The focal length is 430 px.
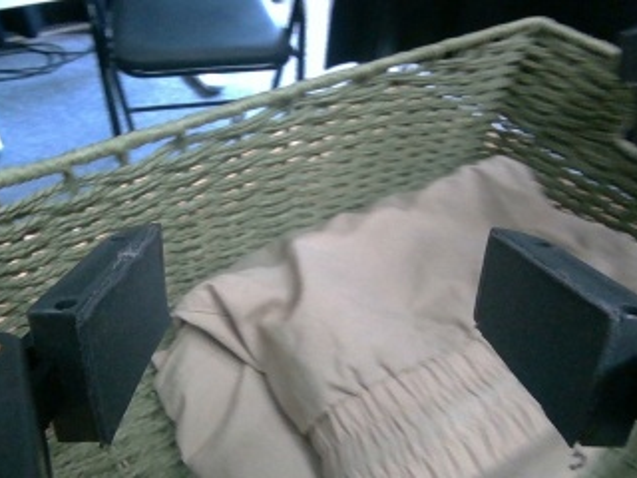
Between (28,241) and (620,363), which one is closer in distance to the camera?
(620,363)

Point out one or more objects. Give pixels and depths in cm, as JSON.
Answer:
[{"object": "beige cloth", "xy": [377, 329], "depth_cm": 20.9}]

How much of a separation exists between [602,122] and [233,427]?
30.1cm

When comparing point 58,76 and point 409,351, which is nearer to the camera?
point 409,351

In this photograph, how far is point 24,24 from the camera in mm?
1577

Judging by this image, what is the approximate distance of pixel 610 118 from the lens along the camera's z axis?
0.981 feet

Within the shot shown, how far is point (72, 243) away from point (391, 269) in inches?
6.75

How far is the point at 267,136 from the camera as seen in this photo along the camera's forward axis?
0.21 meters

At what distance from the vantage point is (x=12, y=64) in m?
1.51

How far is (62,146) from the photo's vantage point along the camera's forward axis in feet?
4.09

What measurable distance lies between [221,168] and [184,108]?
1.32m

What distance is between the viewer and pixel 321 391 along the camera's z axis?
7.23 inches

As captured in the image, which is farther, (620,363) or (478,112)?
(478,112)

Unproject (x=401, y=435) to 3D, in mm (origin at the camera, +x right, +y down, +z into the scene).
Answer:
(34, 80, 180)

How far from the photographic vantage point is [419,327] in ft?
0.75

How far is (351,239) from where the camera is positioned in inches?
10.59

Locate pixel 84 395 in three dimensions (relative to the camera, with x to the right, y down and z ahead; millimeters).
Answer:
(-36, 24, 63)

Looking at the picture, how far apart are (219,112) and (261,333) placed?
10.4cm
